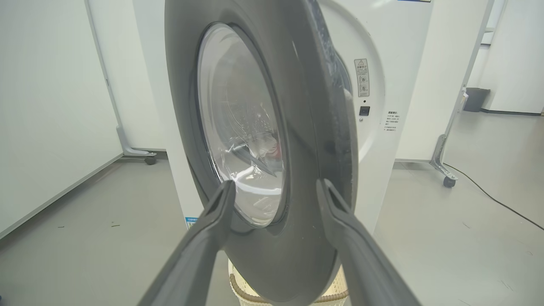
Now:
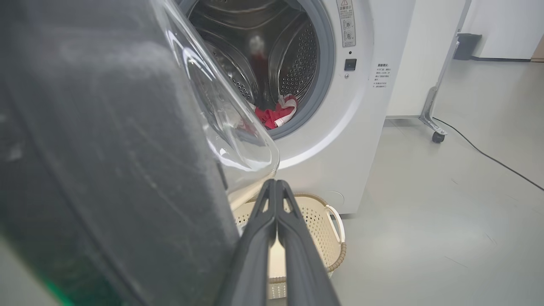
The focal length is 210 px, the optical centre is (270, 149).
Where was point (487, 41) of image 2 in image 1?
[496, 95]
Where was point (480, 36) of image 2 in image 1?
[489, 91]
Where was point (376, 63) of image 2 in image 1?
[387, 110]
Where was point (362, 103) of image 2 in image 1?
[374, 143]
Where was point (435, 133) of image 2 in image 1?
[446, 178]
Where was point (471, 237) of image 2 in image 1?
[484, 282]
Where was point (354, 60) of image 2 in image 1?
[368, 107]
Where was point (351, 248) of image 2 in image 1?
hidden
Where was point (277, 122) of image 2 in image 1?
hidden
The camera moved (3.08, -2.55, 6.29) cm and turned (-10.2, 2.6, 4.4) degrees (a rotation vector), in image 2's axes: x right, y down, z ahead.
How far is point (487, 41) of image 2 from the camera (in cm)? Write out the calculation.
In image 1: (496, 95)
Lens distortion: too large to triangulate
Estimated depth ≈ 218.3 cm
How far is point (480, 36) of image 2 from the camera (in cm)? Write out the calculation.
In image 1: (489, 91)
Lens distortion: too large to triangulate
Estimated depth ≈ 221.0 cm
